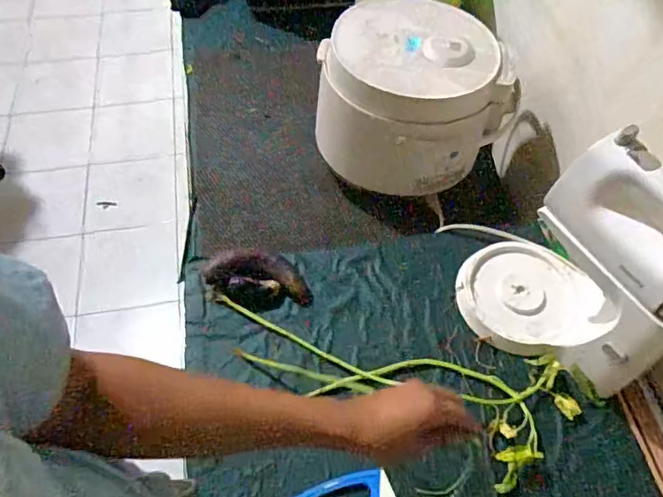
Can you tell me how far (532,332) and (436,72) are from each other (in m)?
0.427

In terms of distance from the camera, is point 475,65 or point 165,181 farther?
point 165,181

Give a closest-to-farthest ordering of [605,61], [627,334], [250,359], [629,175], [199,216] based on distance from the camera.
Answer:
[629,175], [627,334], [250,359], [605,61], [199,216]

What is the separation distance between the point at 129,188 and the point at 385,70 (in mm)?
1316

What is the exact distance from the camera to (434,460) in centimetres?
68.5

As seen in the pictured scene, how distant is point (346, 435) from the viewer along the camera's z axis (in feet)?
1.641

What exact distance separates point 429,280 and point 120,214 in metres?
1.388

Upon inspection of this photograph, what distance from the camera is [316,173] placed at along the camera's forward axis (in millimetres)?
1027

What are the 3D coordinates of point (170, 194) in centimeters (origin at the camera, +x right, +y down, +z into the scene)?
(-56.0, -18.9, 186.3)

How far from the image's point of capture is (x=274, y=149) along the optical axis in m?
1.051

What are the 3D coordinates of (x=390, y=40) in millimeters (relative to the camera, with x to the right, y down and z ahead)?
(101, -353, 899)

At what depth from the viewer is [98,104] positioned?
85.67 inches

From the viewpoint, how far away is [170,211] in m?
1.868

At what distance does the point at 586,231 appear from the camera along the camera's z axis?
0.640 meters

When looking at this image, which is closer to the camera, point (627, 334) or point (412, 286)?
point (627, 334)

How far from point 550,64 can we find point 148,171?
1.431 metres

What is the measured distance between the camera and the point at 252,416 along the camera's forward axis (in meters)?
0.494

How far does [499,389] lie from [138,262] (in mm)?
1484

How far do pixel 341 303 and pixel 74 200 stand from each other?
1.435 m

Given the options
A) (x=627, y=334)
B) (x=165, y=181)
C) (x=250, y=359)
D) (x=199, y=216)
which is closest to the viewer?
(x=627, y=334)

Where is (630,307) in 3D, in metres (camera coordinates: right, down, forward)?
(0.358, 0.070, 0.629)

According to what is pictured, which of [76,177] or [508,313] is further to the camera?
[76,177]

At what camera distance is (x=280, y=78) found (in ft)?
3.364
